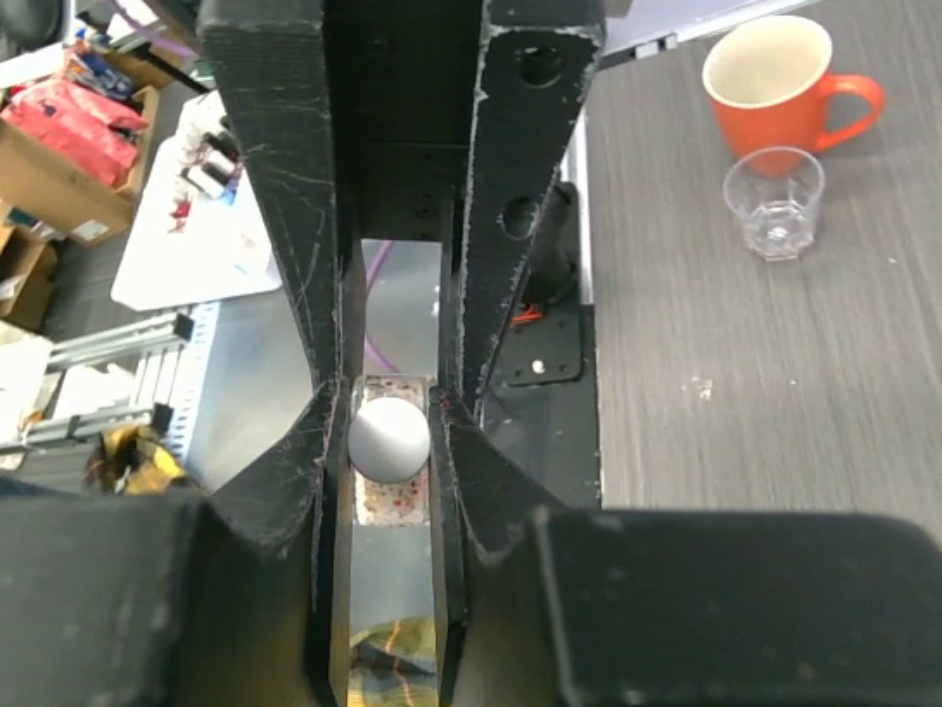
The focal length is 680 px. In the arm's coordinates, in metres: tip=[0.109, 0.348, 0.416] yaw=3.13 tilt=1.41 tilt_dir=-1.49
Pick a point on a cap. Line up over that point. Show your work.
Cap: pixel (389, 441)
Spot straight below the gripper: (687, 597)
Gap right in the picture: about 0.010 m (measured in the arm's xy plane; from this camera angle, the point appears left of the landing spot)
Gap up in the picture: about -0.018 m (measured in the arm's xy plane; from this camera angle, the point appears above the landing spot)
Picture right, in the arm's axes = (cos(yaw), sin(yaw)) = (cos(3.13), sin(3.13)) = (-1.000, 0.012)
Picture up, in the arm's axes = (-sin(yaw), cos(yaw)) = (-0.012, -1.000)
Move = gap right * picture right + gap up * picture up = 0.010 * (-1.000, 0.012) + (-0.018) * (-0.012, -1.000) = (-0.010, 0.018) m
Goal = tip + move = (0.109, 0.348) + (-0.010, 0.018) = (0.099, 0.366) m
Length of the move = sqrt((-0.010)^2 + 0.018^2) = 0.021 m
Lined up already (within 0.02 m)? 0.021 >= 0.02, so no
